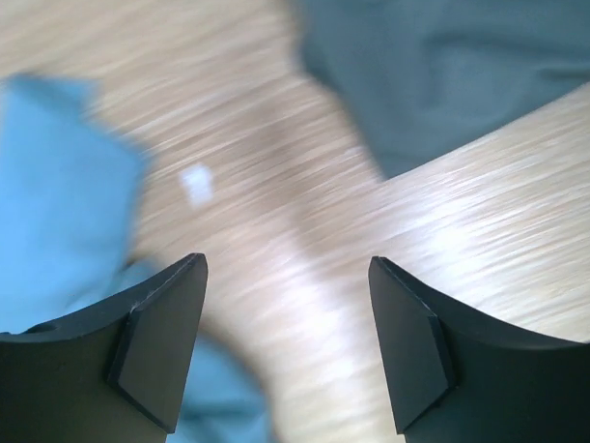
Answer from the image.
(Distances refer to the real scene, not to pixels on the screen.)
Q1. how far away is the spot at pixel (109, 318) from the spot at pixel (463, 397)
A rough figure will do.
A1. Straight line: 7 cm.

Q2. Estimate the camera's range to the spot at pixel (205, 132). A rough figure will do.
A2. It's 26 cm away.

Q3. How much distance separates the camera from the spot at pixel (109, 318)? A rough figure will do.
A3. 8 cm or so.

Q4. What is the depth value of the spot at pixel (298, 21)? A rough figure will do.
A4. Roughly 25 cm.

